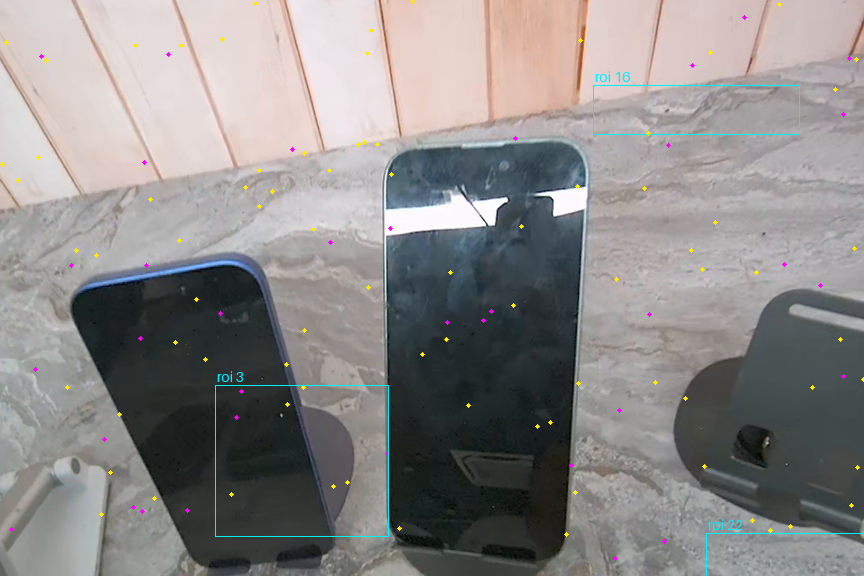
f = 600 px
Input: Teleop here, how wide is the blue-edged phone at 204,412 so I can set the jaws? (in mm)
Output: 71 mm
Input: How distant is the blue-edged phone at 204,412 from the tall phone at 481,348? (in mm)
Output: 110 mm
